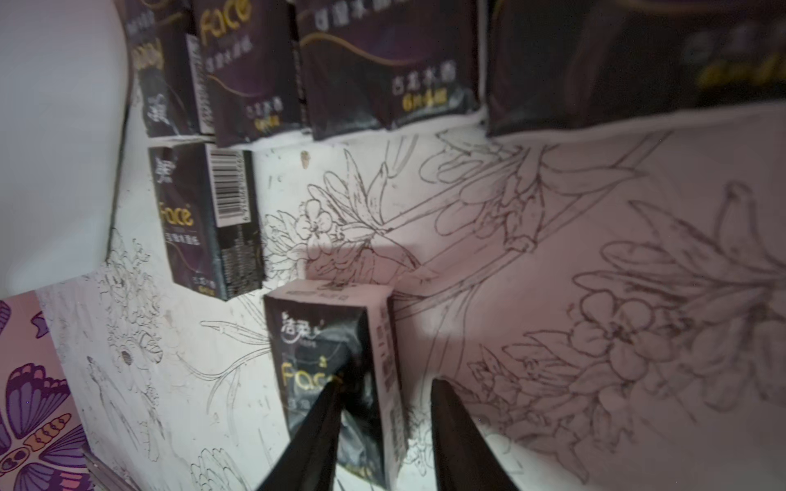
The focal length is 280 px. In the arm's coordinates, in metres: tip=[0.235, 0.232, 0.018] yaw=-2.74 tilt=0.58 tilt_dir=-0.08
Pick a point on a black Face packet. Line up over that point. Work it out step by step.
Black Face packet: pixel (328, 323)
Spot straight below the gripper: (388, 397)
Offset right in the image ≈ -0.017 m
Offset up in the image ≈ 0.027 m
Image right, in the arm's axes = (cos(yaw), sin(yaw)) = (cos(-2.74), sin(-2.74)) = (-0.920, -0.391)
Image up, in the arm's axes = (-sin(yaw), cos(yaw)) = (0.391, -0.920)
Move = offset right · image right + offset up · image up = -0.017 · (-0.920, -0.391) + 0.027 · (0.391, -0.920) = (0.026, -0.018) m
Goal = tip + move = (0.235, 0.232) + (0.026, -0.018) = (0.261, 0.214) m
Distance to move = √(0.026² + (-0.018)²) = 0.032 m
Already lined up (within 0.02 m)? 0.032 ≥ 0.02, so no
